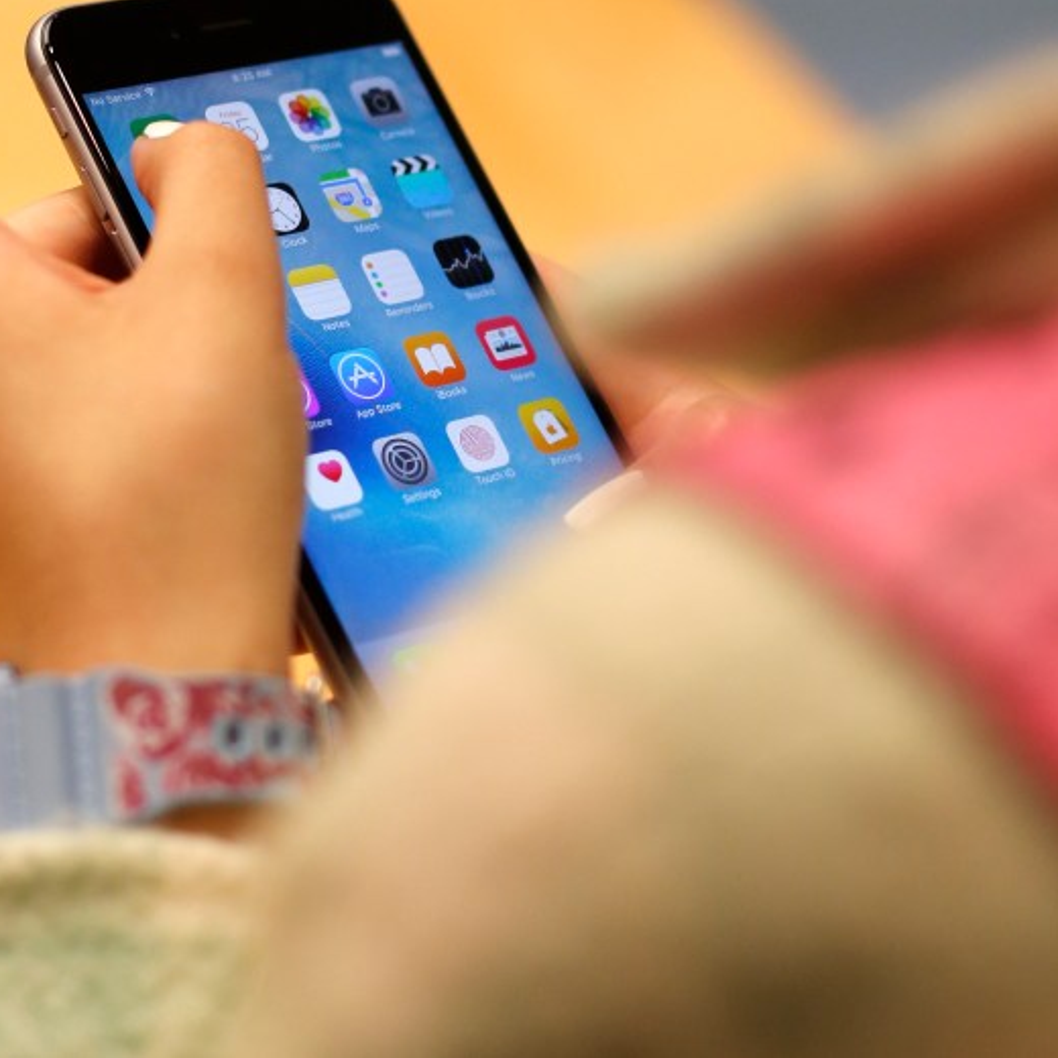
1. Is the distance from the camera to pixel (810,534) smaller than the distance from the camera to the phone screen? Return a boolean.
true
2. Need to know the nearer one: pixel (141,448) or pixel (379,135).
pixel (141,448)
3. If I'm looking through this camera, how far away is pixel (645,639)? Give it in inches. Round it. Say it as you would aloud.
eleven inches
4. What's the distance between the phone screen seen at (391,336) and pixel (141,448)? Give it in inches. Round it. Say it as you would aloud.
five inches
